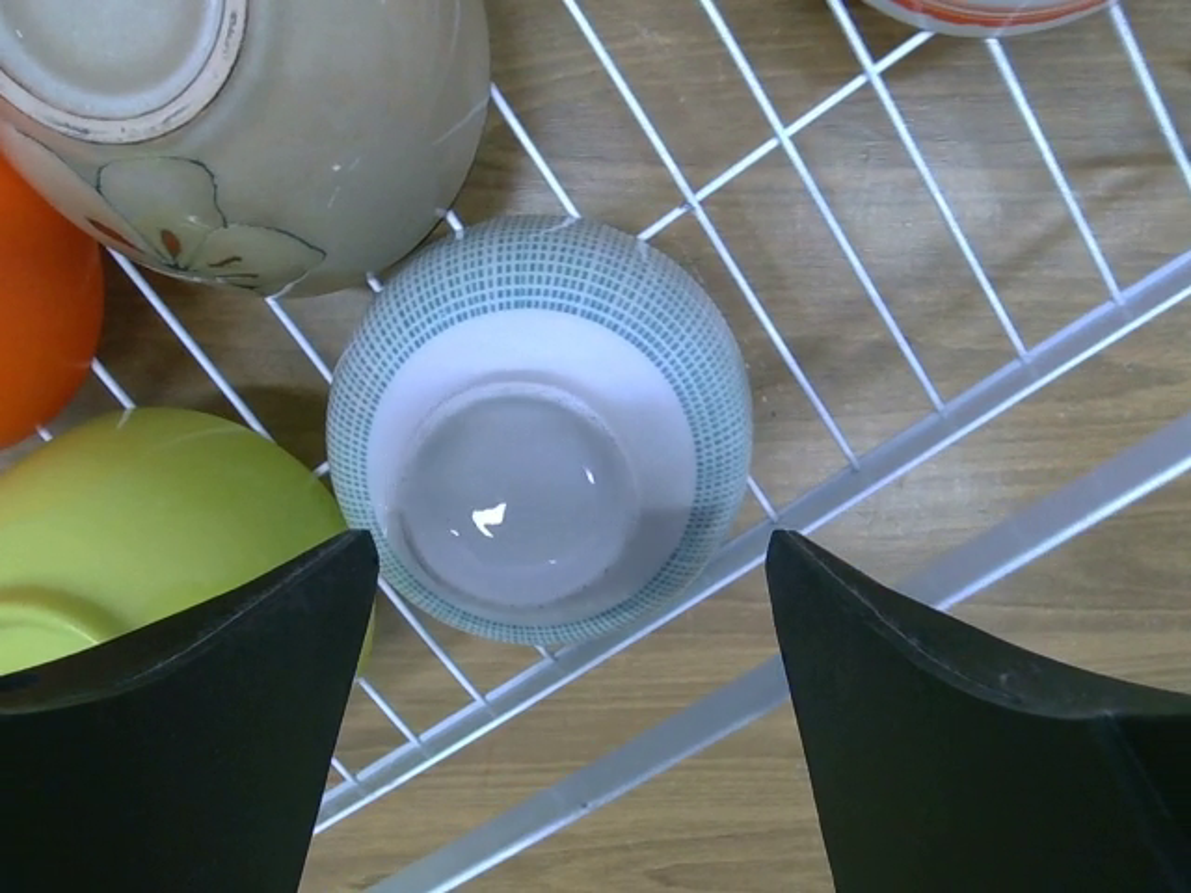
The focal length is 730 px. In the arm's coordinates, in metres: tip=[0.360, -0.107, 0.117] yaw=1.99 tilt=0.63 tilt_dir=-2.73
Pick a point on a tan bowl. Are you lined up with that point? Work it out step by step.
Tan bowl: pixel (280, 131)
Spot straight below the gripper: (569, 547)
Gap right in the image ≈ -0.052 m
Gap up in the image ≈ 0.080 m
Image right, in the arm's axes = (cos(yaw), sin(yaw)) = (cos(1.99), sin(1.99)) = (-0.407, 0.913)
Image up, in the arm's axes = (-sin(yaw), cos(yaw)) = (-0.913, -0.407)
Move = gap right · image right + gap up · image up = -0.052 · (-0.407, 0.913) + 0.080 · (-0.913, -0.407) = (-0.052, -0.080) m
Target = tip + move = (0.360, -0.107) + (-0.052, -0.080) = (0.308, -0.187) m
Distance to move = √((-0.052)² + (-0.080)²) = 0.095 m
Lined up (within 0.02 m)? 0.095 ≥ 0.02, so no
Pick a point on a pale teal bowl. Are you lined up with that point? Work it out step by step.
Pale teal bowl: pixel (540, 428)
Spot straight below the gripper: (569, 547)
Gap right in the image ≈ -0.005 m
Gap up in the image ≈ 0.025 m
Image right, in the arm's axes = (cos(yaw), sin(yaw)) = (cos(1.99), sin(1.99)) = (-0.407, 0.913)
Image up, in the arm's axes = (-sin(yaw), cos(yaw)) = (-0.913, -0.407)
Move = gap right · image right + gap up · image up = -0.005 · (-0.407, 0.913) + 0.025 · (-0.913, -0.407) = (-0.021, -0.015) m
Target = tip + move = (0.360, -0.107) + (-0.021, -0.015) = (0.339, -0.122) m
Distance to move = √((-0.021)² + (-0.015)²) = 0.026 m
Lined up (within 0.02 m)? 0.026 ≥ 0.02, so no
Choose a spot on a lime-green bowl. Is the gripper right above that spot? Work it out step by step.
Lime-green bowl: pixel (149, 540)
Spot straight below the gripper: (569, 547)
Gap right in the image ≈ -0.097 m
Gap up in the image ≈ -0.004 m
Image right, in the arm's axes = (cos(yaw), sin(yaw)) = (cos(1.99), sin(1.99)) = (-0.407, 0.913)
Image up, in the arm's axes = (-sin(yaw), cos(yaw)) = (-0.913, -0.407)
Move = gap right · image right + gap up · image up = -0.097 · (-0.407, 0.913) + (-0.004) · (-0.913, -0.407) = (0.043, -0.087) m
Target = tip + move = (0.360, -0.107) + (0.043, -0.087) = (0.403, -0.194) m
Distance to move = √(0.043² + (-0.087)²) = 0.097 m
Lined up (within 0.02 m)? 0.097 ≥ 0.02, so no
